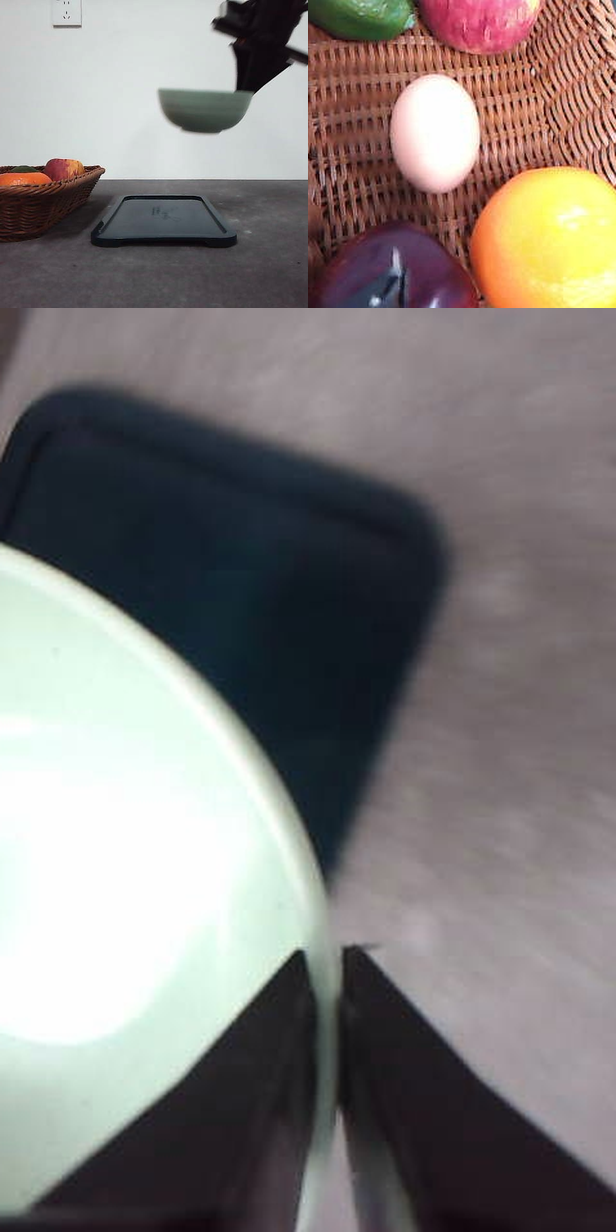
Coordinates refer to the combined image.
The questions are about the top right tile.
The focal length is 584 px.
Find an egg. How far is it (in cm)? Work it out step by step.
Position in the image: (435, 131)
Opposite edges: (435, 73), (435, 192)
Span in pixels = 192 - 73 = 119 px
Real span ≈ 5.9 cm
Distance from the camera = focal length × real span / span in pixels = 584 × 5.9 / 119 = 29.0 cm
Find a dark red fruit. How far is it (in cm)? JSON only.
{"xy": [437, 299], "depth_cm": 22.1}
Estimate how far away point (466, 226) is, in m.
0.301
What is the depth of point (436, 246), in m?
0.232
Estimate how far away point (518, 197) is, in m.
0.253
